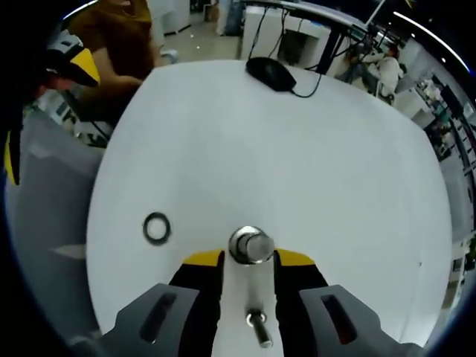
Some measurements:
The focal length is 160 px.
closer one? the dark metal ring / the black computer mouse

the dark metal ring

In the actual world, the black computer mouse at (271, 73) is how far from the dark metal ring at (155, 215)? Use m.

approximately 0.284 meters

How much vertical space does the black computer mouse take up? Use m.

approximately 0.032 meters

